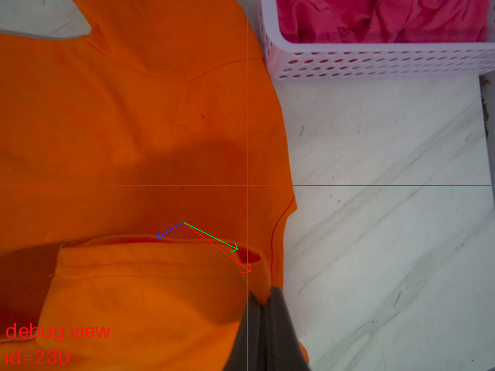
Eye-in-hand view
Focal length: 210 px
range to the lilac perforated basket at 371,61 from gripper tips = 9 inches
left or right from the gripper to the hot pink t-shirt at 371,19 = Right
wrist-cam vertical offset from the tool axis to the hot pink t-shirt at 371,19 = Up 5 inches
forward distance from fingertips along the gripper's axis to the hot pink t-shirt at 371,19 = 8 inches
